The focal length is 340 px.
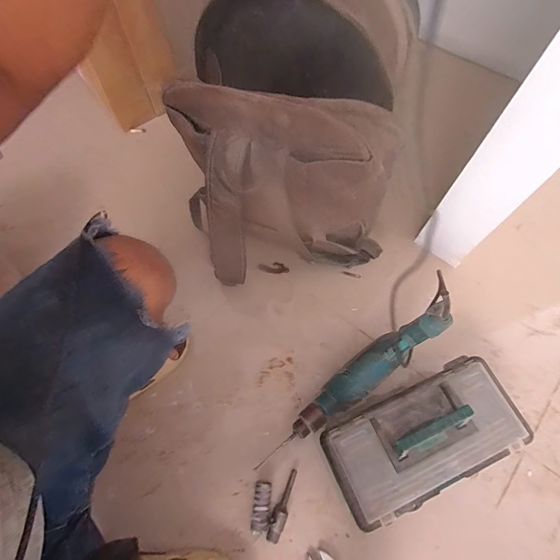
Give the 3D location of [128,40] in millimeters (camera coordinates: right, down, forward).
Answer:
(-337, -532, 754)

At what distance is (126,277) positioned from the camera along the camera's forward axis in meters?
0.306

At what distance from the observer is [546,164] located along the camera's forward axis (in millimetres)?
464

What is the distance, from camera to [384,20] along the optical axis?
1.478ft

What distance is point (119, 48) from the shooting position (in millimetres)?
765

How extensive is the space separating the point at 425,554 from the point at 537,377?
36.0 centimetres

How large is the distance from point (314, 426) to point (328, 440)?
0.221 feet

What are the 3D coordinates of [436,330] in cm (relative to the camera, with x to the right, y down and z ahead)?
(22.7, 7.3, 49.2)

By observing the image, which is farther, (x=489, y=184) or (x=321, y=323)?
(x=321, y=323)

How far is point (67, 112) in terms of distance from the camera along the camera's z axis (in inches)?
32.23

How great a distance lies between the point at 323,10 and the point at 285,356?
574 millimetres

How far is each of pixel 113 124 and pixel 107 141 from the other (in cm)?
4.6

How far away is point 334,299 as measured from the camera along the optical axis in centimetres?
70.4

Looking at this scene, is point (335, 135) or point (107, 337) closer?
point (107, 337)

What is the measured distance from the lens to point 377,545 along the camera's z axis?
0.539m

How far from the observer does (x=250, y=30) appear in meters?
0.527

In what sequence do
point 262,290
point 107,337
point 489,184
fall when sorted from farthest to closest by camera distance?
point 262,290, point 489,184, point 107,337

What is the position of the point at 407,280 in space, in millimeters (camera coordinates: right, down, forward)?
(276, 2, 733)

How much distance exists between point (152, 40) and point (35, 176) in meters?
0.444

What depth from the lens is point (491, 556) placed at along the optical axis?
0.521 meters

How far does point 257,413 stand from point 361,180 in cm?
44.2

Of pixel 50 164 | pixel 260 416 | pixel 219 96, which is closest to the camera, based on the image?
pixel 219 96

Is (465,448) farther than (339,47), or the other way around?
(339,47)
